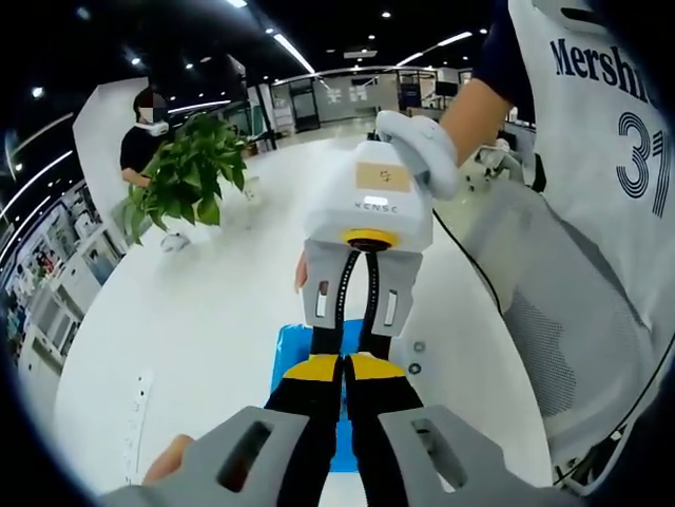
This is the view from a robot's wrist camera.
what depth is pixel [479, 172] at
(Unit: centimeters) roughly 254.7 centimeters
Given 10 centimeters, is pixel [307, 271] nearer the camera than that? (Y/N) N
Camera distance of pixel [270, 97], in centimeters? roughly 477.6 centimeters
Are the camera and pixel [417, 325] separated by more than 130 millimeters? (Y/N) Y
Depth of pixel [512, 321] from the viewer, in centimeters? roughly 27.3 centimeters
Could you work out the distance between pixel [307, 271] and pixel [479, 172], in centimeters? roughly 332.3 centimeters
